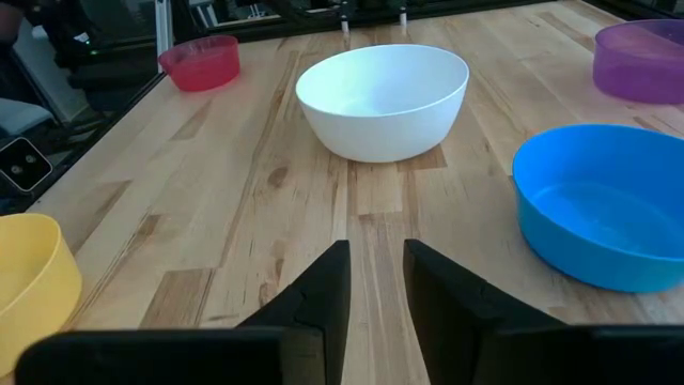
Q: Given that the blue bowl at (600, 178) won't move, must the white bowl at (381, 94) go left or right to reach it?
A: right
Q: Direction check: does moving the yellow bowl at (41, 281) to the white bowl at (381, 94) mean going left or right in the image?
A: right
Q: Quick check: if the gripper pushes 0.2 m straight ahead, do the fingertips go beyond the yellow bowl at (41, 281)? True or false?
A: true
Q: Relative to where the blue bowl at (600, 178) is in the frame, is the yellow bowl at (41, 281) up or down?
A: down
Q: Is the yellow bowl at (41, 281) closer to the camera than the white bowl at (381, 94)? Answer closer if so, farther if not.
A: closer
Q: Does pushing the gripper 0.2 m ahead make its fingertips overshoot the blue bowl at (600, 178)? True or false?
A: true
Q: gripper needs to back off from the white bowl at (381, 94) — up or down in the frame?
A: down
